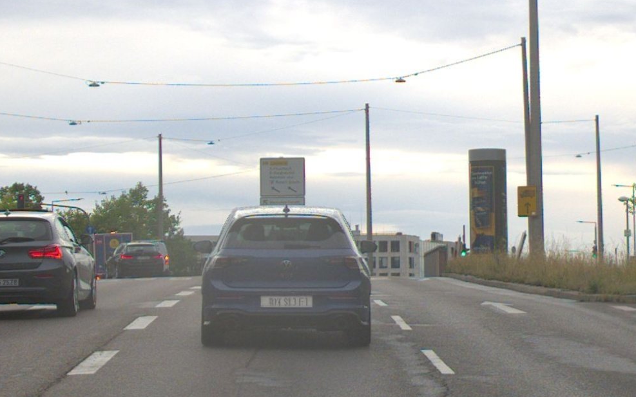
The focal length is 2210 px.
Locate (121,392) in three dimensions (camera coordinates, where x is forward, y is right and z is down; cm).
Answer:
(1737, -154, 152)

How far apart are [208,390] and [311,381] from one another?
3.89 feet

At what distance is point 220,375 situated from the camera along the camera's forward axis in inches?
754

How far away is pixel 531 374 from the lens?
19252mm

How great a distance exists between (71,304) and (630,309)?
7517mm

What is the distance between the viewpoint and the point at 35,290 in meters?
28.1

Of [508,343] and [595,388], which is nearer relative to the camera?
[595,388]

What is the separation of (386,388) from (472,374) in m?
1.62

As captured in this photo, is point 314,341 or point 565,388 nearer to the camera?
point 565,388

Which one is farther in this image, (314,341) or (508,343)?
(508,343)

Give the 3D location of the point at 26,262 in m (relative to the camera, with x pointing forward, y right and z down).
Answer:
(28.08, -3.71, 0.81)

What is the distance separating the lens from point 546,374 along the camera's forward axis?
19235 millimetres

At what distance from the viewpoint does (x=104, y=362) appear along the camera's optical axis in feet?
67.6

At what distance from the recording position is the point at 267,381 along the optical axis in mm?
18463

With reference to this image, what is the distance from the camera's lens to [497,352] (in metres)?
22.1

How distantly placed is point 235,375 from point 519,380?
8.26 ft

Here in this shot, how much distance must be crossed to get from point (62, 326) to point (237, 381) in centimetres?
867

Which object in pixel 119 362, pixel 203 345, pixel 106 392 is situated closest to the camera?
pixel 106 392

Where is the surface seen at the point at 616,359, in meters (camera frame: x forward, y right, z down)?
(20.92, 2.83, 1.52)

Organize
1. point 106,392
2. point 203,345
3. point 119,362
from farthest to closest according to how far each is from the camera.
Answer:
point 203,345 > point 119,362 > point 106,392

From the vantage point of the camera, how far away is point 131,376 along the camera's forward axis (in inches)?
748

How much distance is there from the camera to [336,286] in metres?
21.5

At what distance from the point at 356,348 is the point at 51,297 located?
7319 mm
